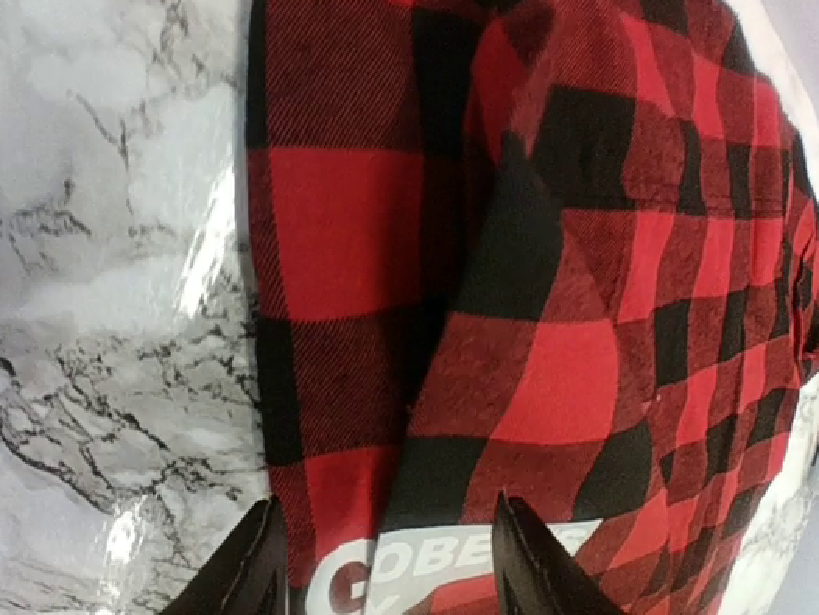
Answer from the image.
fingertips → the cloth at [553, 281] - 2.4 in
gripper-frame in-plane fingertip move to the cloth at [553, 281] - 1.4 in right, 1.4 in up
